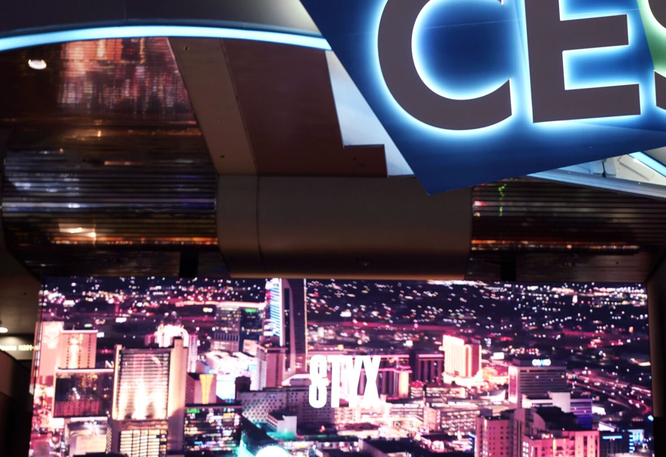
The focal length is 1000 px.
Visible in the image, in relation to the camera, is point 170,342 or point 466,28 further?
point 170,342

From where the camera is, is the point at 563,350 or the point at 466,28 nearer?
the point at 466,28

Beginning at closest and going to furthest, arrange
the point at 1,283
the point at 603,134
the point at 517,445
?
1. the point at 603,134
2. the point at 517,445
3. the point at 1,283

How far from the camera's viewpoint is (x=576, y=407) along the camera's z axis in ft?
32.7

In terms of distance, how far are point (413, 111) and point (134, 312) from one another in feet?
25.9

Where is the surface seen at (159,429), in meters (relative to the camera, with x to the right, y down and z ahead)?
(-1.76, 2.05, 10.21)

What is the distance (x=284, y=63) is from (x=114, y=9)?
197 inches

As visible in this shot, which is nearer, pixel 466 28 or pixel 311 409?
pixel 466 28

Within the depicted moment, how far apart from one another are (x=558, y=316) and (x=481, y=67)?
24.7 ft

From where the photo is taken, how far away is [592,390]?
395 inches

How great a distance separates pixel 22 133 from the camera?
9800 mm

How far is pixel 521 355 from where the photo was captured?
10.2 meters

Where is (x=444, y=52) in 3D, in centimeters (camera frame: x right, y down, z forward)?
(36, -56, 321)

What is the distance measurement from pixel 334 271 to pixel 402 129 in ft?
25.3

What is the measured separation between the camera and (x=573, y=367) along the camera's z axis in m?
10.1

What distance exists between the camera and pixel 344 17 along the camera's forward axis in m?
3.21

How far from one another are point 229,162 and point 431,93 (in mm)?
7021

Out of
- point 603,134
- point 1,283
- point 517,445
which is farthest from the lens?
point 1,283

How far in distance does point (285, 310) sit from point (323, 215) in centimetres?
110

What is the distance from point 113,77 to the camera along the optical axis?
8.79 m

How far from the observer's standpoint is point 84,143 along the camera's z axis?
10.0 meters

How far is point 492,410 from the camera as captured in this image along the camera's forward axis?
33.0 ft

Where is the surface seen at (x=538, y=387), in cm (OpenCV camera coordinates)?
(210, 163, 1008)
